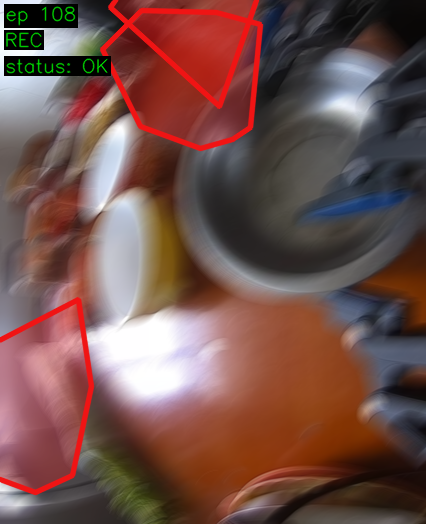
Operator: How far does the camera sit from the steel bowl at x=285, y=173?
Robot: 14.8cm.
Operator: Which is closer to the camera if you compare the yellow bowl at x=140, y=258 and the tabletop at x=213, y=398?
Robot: The tabletop.
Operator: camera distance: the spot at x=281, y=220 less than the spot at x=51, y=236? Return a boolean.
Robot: True
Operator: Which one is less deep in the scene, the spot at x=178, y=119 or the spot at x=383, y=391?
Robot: The spot at x=383, y=391.
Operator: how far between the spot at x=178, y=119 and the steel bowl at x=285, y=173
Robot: 16.5cm.
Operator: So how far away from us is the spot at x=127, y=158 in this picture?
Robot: 19.4cm.
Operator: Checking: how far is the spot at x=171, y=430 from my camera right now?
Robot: 21.9cm.
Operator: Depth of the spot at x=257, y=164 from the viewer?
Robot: 15.7cm.
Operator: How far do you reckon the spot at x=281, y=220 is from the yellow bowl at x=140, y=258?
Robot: 15.3cm.
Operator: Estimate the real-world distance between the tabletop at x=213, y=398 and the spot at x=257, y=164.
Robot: 18.5cm.
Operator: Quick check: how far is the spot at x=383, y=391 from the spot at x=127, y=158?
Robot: 23.0cm.
